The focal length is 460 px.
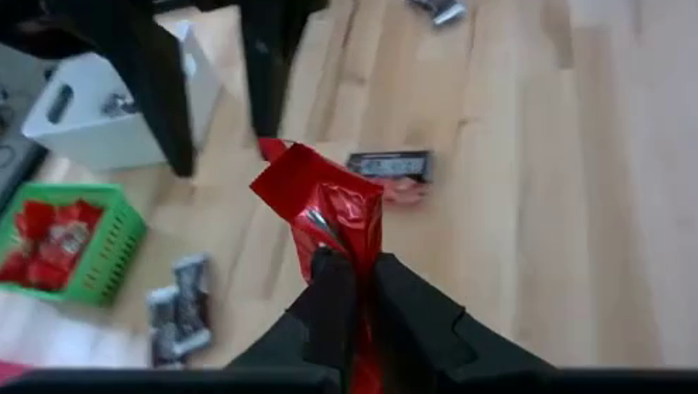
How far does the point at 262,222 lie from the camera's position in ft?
1.325

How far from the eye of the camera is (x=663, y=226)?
0.970 feet

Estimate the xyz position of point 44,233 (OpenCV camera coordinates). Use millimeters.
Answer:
(-303, 37, 433)

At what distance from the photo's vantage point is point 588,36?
1.295 ft

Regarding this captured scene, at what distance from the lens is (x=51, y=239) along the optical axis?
1.389ft

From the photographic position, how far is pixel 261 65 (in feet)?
0.544

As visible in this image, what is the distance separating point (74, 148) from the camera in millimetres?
478

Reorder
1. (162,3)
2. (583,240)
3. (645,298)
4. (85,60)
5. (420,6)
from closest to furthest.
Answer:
(162,3), (645,298), (583,240), (420,6), (85,60)

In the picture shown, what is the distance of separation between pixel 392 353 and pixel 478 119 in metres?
0.335

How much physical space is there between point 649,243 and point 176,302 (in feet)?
1.135

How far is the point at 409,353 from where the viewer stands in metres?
0.071

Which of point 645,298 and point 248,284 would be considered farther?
point 248,284

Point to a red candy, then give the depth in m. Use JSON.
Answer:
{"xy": [327, 211], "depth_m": 0.109}

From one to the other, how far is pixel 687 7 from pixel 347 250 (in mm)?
418

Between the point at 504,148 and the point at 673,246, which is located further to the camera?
the point at 504,148

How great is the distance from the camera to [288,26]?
0.573ft

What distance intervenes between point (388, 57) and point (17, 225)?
1.356ft

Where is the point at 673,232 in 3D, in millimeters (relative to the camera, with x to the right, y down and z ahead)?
(199, 22, 292)
